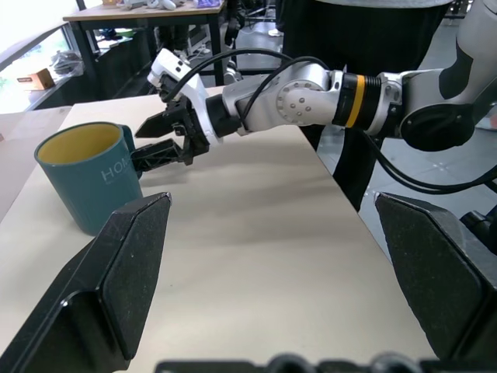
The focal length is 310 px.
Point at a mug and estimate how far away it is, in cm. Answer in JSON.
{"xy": [86, 175], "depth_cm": 26.8}
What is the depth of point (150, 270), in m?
0.083
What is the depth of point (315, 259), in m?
0.280
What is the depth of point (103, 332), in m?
0.063
